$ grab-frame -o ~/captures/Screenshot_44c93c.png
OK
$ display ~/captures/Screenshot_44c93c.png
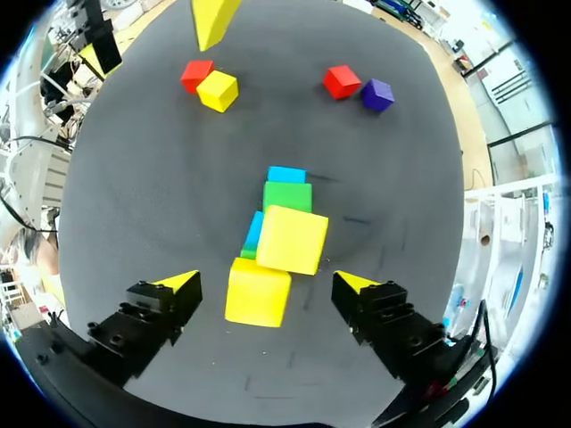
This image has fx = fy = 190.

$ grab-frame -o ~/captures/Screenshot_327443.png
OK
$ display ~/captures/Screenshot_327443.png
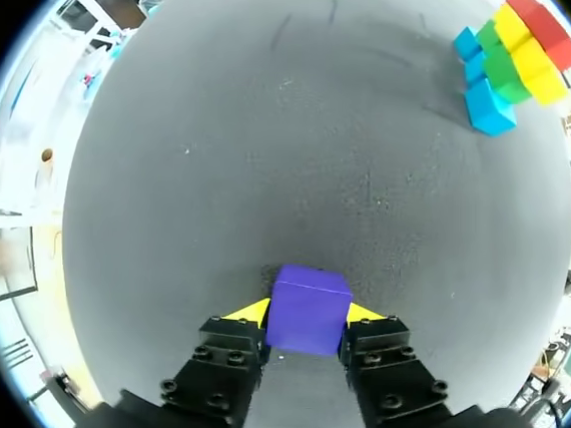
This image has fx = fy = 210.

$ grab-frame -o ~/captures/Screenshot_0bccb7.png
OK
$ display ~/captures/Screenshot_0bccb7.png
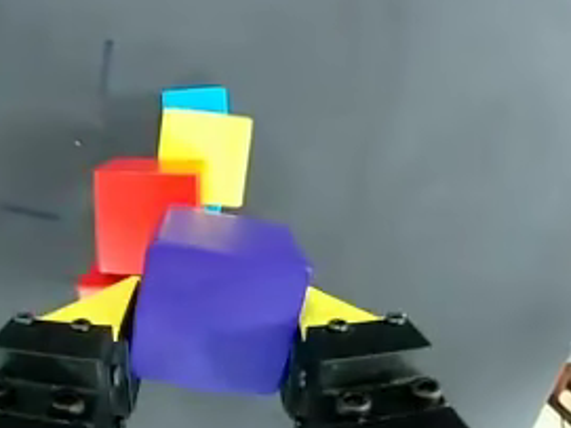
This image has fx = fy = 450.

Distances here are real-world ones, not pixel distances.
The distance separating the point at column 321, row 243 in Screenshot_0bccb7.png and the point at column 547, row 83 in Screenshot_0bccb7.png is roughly 18.7 cm.
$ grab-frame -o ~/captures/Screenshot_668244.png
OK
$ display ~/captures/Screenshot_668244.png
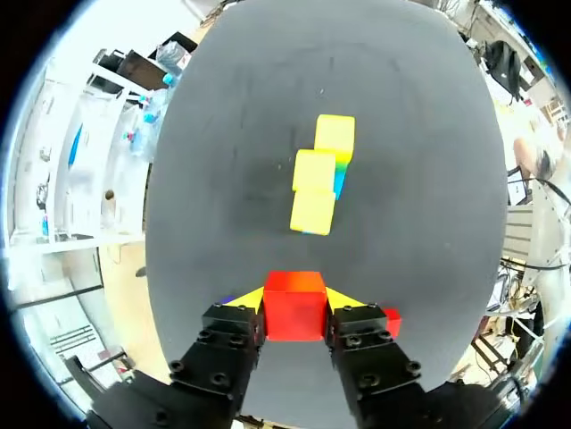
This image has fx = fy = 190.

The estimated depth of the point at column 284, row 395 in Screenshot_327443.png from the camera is 10.3 cm.
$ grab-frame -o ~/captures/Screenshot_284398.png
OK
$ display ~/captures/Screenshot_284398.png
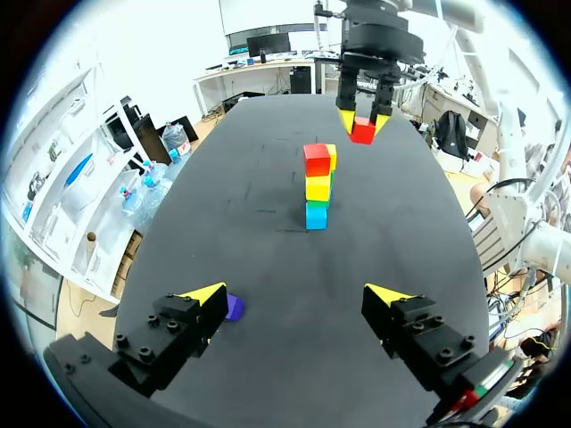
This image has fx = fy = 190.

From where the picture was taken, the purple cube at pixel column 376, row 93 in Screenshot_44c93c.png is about 17.0 cm away.
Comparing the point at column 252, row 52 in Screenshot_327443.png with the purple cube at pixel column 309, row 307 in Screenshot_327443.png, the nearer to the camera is the purple cube at pixel column 309, row 307 in Screenshot_327443.png.
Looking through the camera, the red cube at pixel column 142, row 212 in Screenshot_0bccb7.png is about 11.7 cm away.
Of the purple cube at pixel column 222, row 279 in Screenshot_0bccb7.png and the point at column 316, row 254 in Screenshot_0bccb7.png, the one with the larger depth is the point at column 316, row 254 in Screenshot_0bccb7.png.
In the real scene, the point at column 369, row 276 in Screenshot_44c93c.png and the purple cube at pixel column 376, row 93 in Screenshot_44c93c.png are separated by 21.4 cm, point to point.
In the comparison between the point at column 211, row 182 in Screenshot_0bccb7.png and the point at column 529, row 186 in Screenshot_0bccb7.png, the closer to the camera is the point at column 211, row 182 in Screenshot_0bccb7.png.
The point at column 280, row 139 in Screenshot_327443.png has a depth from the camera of 10.7 cm.
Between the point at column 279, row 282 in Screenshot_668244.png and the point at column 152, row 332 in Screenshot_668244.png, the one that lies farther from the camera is the point at column 152, row 332 in Screenshot_668244.png.
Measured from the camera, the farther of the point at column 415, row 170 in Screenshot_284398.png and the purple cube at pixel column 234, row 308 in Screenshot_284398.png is the point at column 415, row 170 in Screenshot_284398.png.
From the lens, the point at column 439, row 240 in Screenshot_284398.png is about 26.0 cm away.
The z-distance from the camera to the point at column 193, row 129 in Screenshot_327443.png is 11.0 cm.
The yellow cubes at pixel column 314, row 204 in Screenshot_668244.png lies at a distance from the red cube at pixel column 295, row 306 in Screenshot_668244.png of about 8.0 cm.
